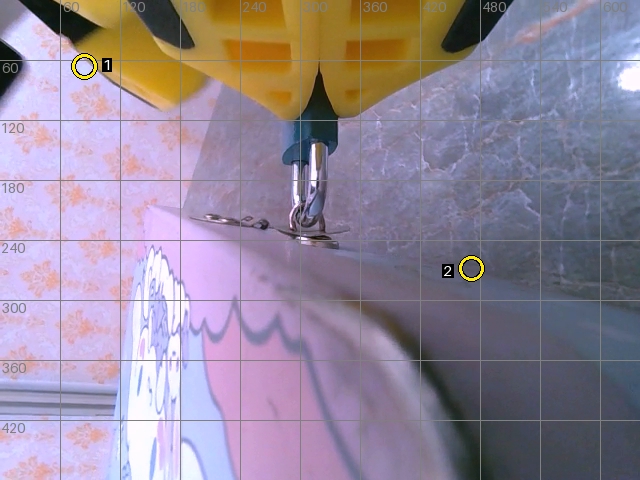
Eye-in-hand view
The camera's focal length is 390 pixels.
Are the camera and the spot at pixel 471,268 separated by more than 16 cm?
No
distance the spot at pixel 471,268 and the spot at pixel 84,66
The straight-line distance between the spot at pixel 471,268 and the spot at pixel 84,66 is 65.9 cm.
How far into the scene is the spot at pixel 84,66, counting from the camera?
The range from the camera to the spot at pixel 84,66 is 57.6 cm.
